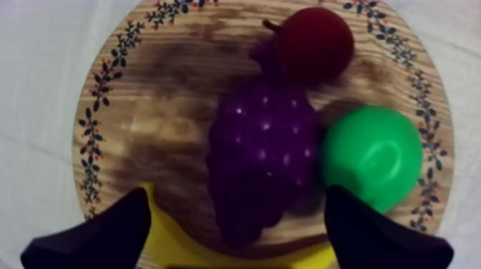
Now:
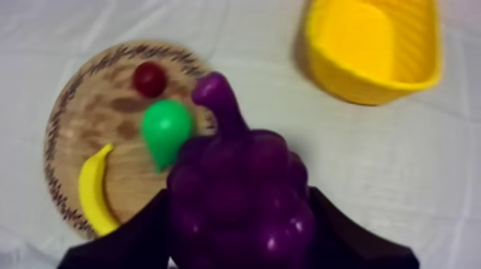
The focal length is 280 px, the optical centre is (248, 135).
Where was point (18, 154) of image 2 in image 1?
[29, 178]
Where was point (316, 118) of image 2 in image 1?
out of view
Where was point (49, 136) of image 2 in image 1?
[82, 150]
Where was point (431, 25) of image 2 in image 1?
out of view
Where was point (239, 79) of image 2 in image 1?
[444, 57]
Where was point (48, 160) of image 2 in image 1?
[89, 197]
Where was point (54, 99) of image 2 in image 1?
[80, 76]
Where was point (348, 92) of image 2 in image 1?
out of view
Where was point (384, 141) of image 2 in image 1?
out of view
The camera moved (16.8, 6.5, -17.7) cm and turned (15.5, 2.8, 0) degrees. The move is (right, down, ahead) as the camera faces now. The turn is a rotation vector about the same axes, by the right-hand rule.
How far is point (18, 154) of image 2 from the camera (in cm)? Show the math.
In image 1: (29, 178)
Lens distortion: too large to triangulate
Estimated depth ≈ 36.5 cm
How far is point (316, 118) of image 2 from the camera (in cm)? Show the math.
In image 1: out of view, so can't triangulate
Estimated depth ≈ 36.5 cm
